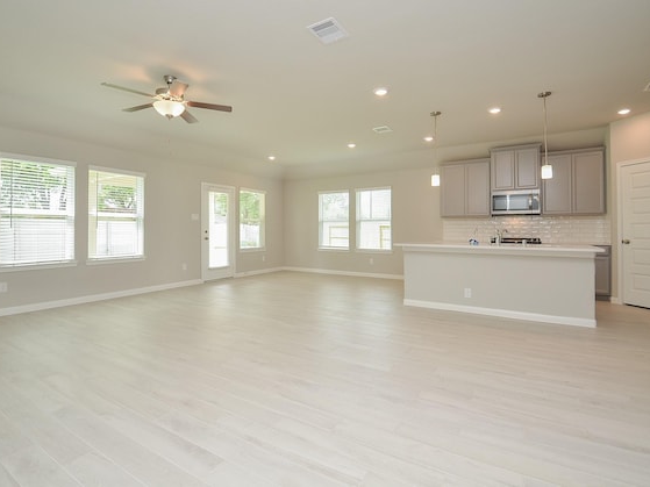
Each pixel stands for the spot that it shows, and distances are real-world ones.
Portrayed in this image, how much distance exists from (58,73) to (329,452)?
4480 mm

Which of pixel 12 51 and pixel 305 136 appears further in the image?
pixel 305 136

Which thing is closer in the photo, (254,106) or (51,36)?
(51,36)

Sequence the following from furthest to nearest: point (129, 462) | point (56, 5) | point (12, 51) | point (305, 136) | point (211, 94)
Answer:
point (305, 136), point (211, 94), point (12, 51), point (56, 5), point (129, 462)

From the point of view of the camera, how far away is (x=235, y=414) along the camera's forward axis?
7.30ft

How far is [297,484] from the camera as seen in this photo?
1.62 meters

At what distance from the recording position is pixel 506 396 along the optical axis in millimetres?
2484

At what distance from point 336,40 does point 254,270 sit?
669 cm

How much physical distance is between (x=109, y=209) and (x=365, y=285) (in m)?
5.01

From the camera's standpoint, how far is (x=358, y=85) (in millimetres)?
4013

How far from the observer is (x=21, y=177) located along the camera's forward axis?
482 cm

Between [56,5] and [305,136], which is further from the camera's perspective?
[305,136]

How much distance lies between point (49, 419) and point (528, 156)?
24.0 feet

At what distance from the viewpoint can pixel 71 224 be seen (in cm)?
539

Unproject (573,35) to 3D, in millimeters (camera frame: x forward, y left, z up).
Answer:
(3044, -2136, 1789)

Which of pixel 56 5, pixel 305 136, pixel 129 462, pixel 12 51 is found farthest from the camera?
pixel 305 136

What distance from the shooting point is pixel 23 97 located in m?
4.28

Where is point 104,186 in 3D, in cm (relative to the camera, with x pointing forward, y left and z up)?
(581, 373, 96)

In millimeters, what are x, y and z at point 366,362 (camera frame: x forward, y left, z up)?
(3134, -372, -1063)

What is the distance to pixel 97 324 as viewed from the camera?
4255 millimetres

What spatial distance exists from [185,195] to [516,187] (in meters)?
6.42

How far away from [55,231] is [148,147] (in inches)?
80.5

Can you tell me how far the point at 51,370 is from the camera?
2.88 meters
